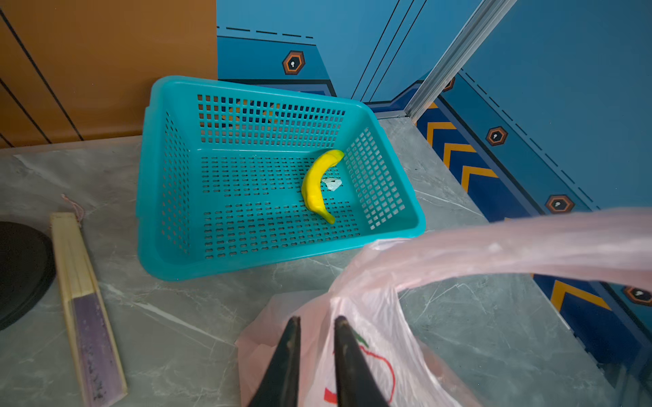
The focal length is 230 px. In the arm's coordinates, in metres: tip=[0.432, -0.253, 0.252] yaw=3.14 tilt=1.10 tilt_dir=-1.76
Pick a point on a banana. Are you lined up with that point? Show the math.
Banana: pixel (331, 157)
Where the gripper would land, going straight down: (250, 356)
Error right in the picture ≈ 0.102 m
Error up in the picture ≈ 0.301 m
Picture right, in the arm's axes = (cos(yaw), sin(yaw)) = (cos(3.14), sin(3.14)) = (-1.000, 0.002)
Picture up, in the arm's axes = (-sin(yaw), cos(yaw)) = (-0.002, -1.000)
Move = error right × picture right + error up × picture up = 0.102 × (-1.000, 0.002) + 0.301 × (-0.002, -1.000) = (-0.103, -0.301) m
Target = tip + move = (0.432, -0.253) + (-0.103, -0.301) = (0.329, -0.554) m
Length of the move = √((-0.103)² + (-0.301)²) = 0.318 m
Lined up (within 0.02 m)? 0.318 ≥ 0.02, so no
